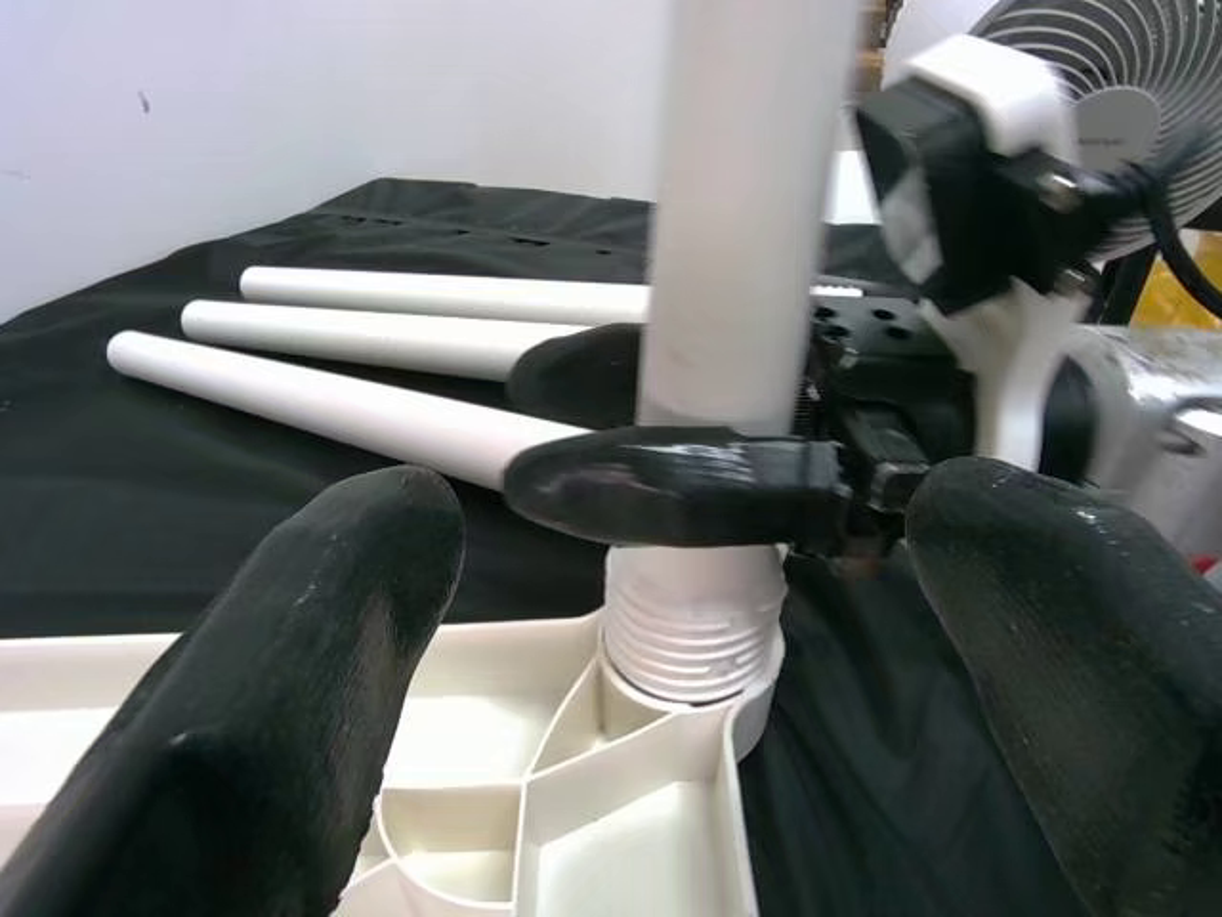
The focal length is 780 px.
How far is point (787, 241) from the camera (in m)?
0.16
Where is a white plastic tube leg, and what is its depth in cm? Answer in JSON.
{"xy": [464, 440], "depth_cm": 31.7}
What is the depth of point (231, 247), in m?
0.55
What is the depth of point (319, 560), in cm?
6.9
